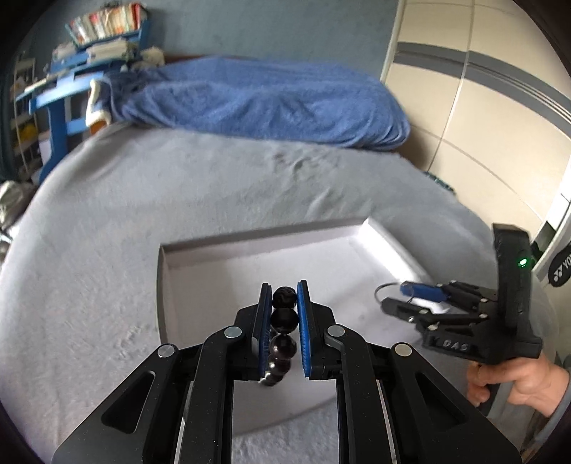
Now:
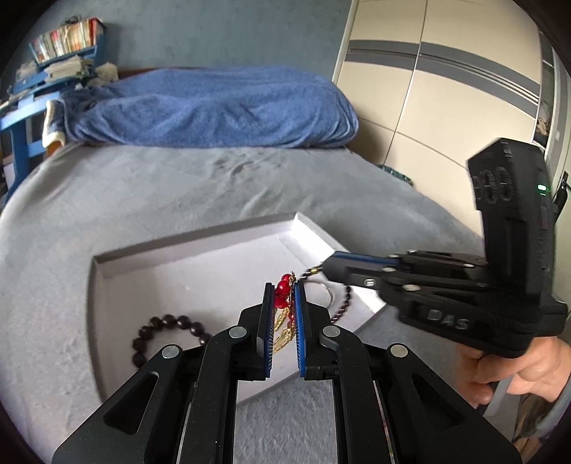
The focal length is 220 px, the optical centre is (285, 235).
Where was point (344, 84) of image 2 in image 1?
[393, 87]
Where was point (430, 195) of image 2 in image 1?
[471, 207]
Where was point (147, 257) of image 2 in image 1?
[219, 250]
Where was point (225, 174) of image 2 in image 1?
[287, 169]
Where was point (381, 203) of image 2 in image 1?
[432, 213]
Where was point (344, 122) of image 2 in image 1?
[396, 127]
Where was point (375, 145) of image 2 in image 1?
[421, 151]
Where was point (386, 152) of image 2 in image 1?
[431, 159]
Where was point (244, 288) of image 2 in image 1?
[319, 289]
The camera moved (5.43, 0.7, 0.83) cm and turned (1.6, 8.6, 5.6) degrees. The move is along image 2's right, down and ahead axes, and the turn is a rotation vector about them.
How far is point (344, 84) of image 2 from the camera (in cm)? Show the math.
Same point in image 1: (393, 87)
Lens distortion: too large to triangulate
Depth: about 155.6 cm
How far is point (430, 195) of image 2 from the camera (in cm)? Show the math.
Same point in image 1: (471, 207)
Lens distortion: too large to triangulate
Depth: about 113.5 cm
